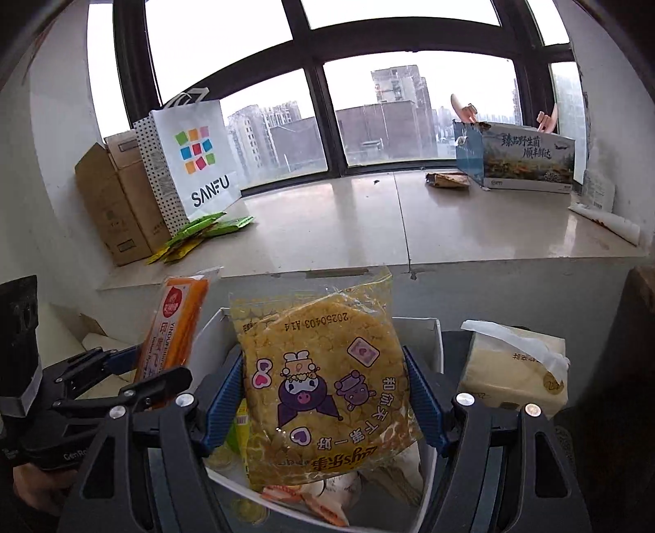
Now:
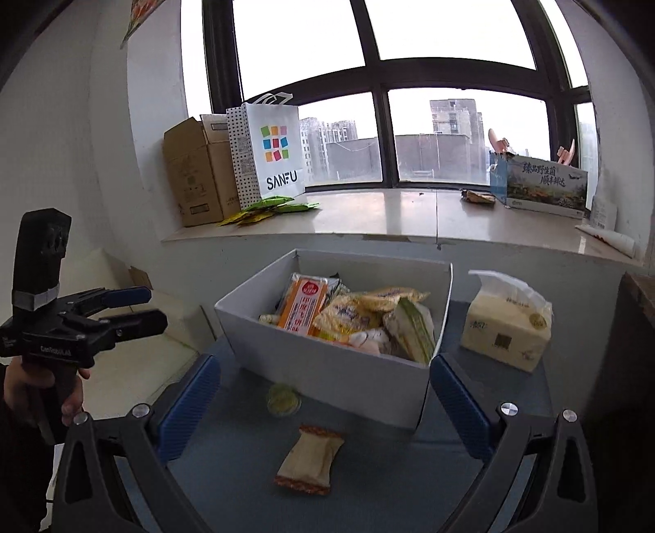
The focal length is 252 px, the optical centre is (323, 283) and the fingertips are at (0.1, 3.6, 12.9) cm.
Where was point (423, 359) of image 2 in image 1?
[406, 501]
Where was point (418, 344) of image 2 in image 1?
[396, 488]
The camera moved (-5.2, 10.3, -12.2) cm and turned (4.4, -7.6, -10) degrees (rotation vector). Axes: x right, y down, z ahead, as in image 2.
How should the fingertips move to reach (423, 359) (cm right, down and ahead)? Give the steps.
Same point in image 1: (406, 501)
Lens distortion: too large to triangulate
Estimated depth ≈ 22.7 cm
Right of the camera ≈ 9.9 cm
Down from the camera ≈ 7.4 cm
From the fingertips = (right, down, depth) − fingertips = (9.9, 7.4, 22.7) − (0.1, 3.6, 12.9) = (9.8, 3.8, 9.8) cm
Between the fingers? no
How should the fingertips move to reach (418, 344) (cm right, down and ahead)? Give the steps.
Same point in image 1: (396, 488)
Lens distortion: too large to triangulate
Estimated depth ≈ 23.1 cm
Right of the camera ≈ 9.4 cm
Down from the camera ≈ 6.0 cm
From the fingertips = (right, down, depth) − fingertips = (9.4, 6.0, 23.1) − (0.1, 3.6, 12.9) = (9.3, 2.4, 10.2) cm
Between the fingers? no
